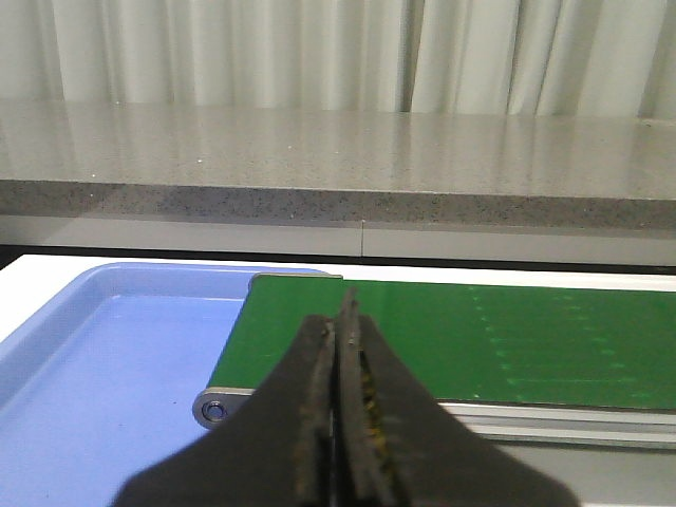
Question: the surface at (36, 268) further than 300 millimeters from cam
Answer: Yes

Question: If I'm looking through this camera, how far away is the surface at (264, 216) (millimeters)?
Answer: The camera is 614 millimeters from the surface at (264, 216).

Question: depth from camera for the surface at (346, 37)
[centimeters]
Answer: 110.3 centimeters or so.

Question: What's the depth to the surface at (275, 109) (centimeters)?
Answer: The camera is 112.1 centimeters from the surface at (275, 109).

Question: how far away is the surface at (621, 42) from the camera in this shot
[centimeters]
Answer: 111.0 centimeters, roughly.

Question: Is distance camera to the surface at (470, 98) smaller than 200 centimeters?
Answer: Yes

